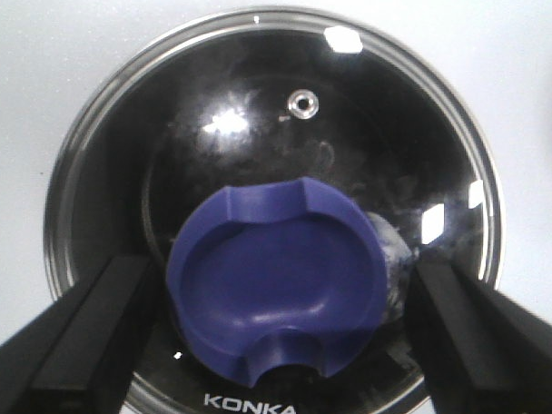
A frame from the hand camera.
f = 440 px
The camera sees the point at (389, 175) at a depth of 0.242m.
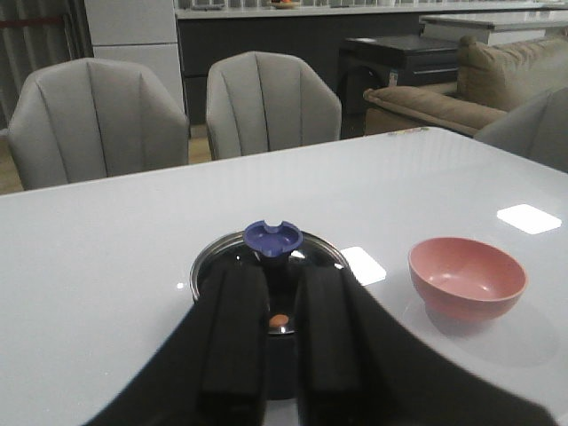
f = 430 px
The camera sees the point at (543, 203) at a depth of 0.811m.
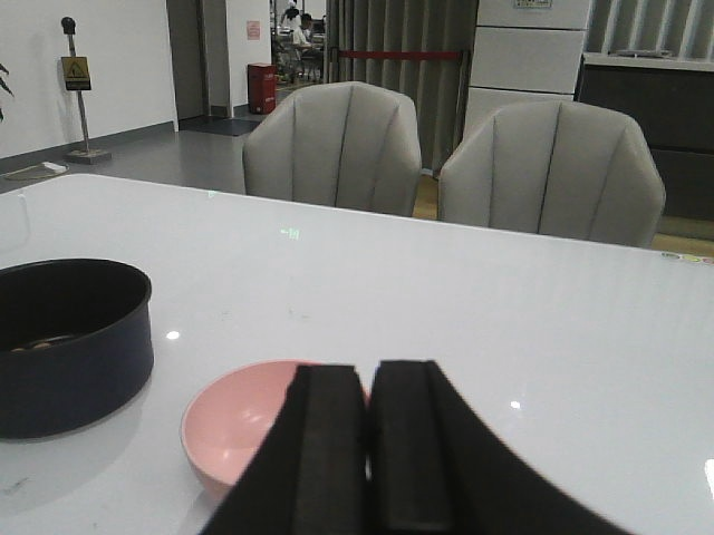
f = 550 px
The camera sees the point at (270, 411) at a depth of 0.440m.
